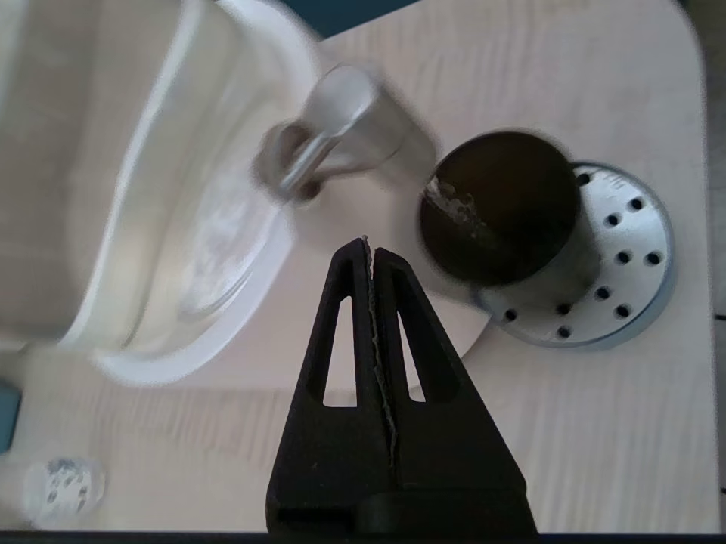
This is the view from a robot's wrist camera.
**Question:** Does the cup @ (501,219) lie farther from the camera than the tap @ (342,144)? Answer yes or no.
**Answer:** yes

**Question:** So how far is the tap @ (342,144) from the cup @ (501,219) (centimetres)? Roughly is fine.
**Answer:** about 10 centimetres

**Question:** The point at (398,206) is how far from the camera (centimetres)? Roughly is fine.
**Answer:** about 26 centimetres

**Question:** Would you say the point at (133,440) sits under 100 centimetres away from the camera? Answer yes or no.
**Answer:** yes

